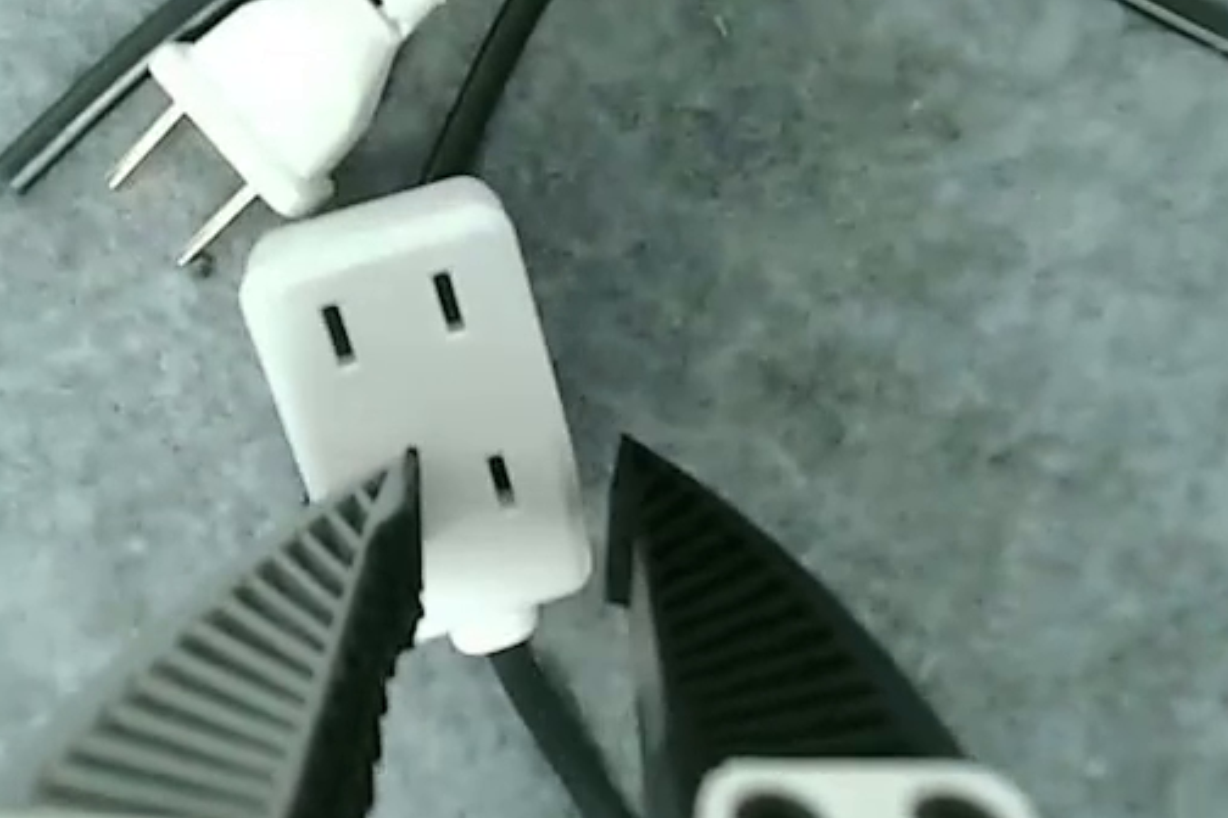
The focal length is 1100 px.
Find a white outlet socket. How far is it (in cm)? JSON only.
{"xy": [405, 361], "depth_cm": 11.5}
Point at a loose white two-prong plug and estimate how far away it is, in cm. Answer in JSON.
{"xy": [283, 110], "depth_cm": 11.9}
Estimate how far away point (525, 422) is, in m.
0.116
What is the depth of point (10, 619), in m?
0.142
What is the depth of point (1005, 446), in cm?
14.0
